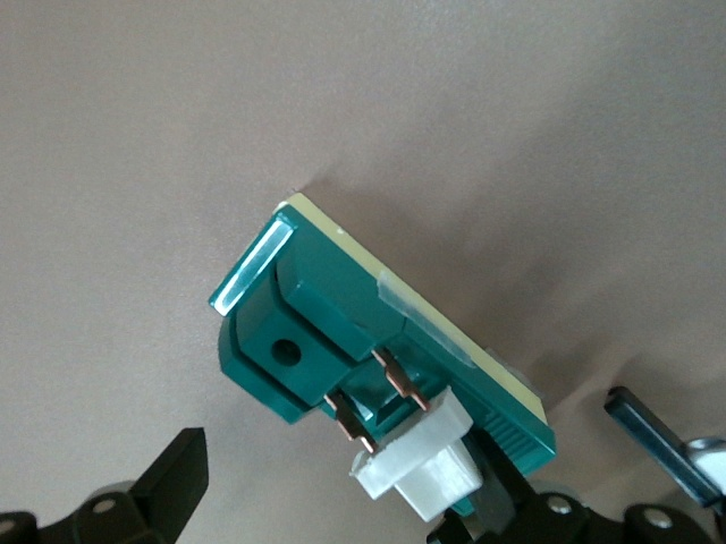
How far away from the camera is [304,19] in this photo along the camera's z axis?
0.133 metres

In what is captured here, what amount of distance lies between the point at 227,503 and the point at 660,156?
226 mm

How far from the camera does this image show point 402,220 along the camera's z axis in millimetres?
150

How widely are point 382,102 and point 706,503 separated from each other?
0.515 feet

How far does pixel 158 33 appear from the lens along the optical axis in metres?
0.141

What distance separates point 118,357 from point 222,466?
0.222 ft

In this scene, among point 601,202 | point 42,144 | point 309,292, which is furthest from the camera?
point 42,144

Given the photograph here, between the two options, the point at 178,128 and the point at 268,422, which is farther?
the point at 268,422

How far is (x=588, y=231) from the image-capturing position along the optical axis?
14.2cm

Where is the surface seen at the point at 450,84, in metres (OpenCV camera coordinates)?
(0.026, -0.058, 0.133)

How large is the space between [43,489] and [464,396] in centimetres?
22.9

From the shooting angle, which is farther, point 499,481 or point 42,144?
point 42,144

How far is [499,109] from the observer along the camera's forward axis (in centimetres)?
13.4

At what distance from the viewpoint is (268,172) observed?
0.151 meters

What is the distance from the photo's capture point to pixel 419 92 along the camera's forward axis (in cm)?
13.5

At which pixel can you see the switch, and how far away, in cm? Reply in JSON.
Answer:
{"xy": [328, 330], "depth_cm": 11.5}

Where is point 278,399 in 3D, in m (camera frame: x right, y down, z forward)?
(-0.025, 0.036, 0.126)

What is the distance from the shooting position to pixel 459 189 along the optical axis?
0.470 ft
